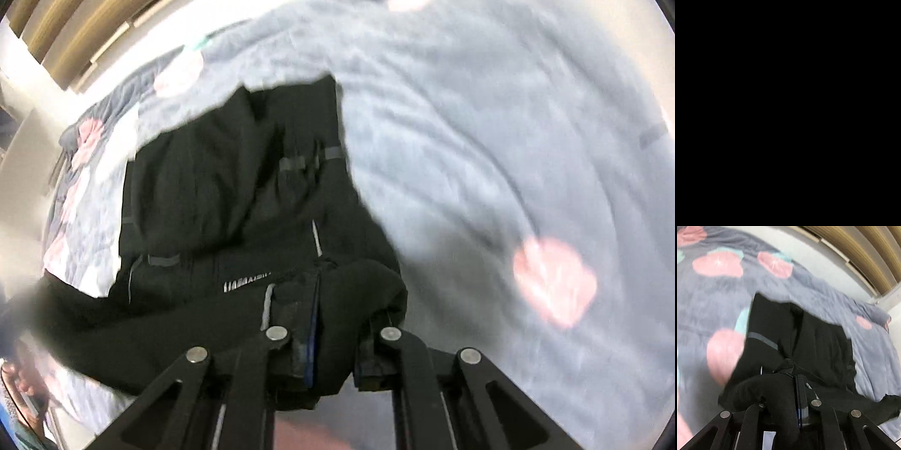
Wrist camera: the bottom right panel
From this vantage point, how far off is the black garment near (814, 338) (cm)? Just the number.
37.9
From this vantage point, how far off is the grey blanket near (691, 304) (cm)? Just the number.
28.5
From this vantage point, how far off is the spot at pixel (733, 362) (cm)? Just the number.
28.7
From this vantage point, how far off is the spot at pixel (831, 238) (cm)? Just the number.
55.2
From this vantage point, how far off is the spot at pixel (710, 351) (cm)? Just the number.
26.6
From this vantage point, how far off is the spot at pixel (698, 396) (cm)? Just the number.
19.8
